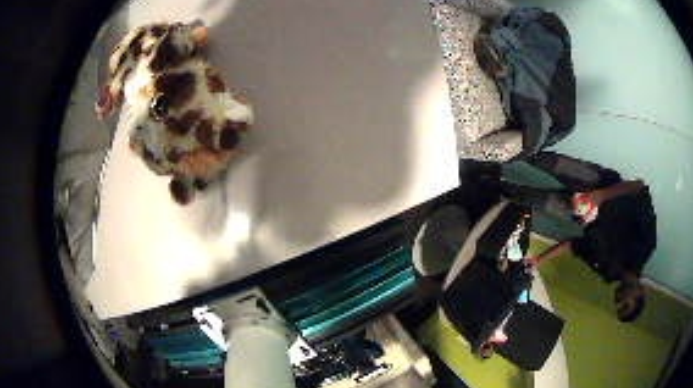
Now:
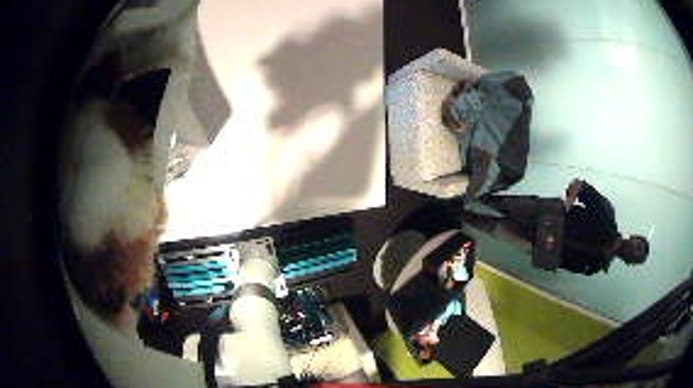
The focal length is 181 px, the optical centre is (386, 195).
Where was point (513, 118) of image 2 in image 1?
[554, 57]
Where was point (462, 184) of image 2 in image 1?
[515, 141]
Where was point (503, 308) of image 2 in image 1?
[554, 278]
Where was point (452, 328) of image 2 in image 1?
[518, 320]
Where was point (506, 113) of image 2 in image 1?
[545, 52]
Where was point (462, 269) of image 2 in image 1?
[516, 246]
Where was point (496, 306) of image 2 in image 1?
[545, 276]
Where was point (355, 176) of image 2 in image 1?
[401, 138]
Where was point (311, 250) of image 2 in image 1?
[337, 289]
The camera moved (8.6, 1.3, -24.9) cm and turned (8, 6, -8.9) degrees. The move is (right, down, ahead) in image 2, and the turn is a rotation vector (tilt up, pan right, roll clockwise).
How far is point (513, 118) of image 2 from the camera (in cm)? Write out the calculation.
Match in image 1: (554, 57)
Lens distortion: too large to triangulate
Depth by eye ≈ 96.8 cm
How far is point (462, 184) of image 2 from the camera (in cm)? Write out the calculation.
Match in image 1: (515, 141)
Lens distortion: too large to triangulate
Depth by eye ≈ 99.0 cm
